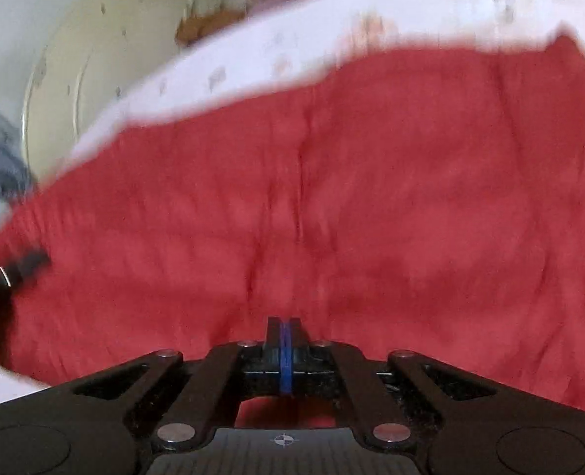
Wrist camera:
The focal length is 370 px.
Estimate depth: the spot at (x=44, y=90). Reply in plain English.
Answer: I'd estimate 104 cm.
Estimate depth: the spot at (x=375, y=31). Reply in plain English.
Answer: I'd estimate 37 cm.
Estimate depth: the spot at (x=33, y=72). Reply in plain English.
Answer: I'd estimate 99 cm.
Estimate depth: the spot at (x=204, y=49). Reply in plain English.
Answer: I'd estimate 66 cm.
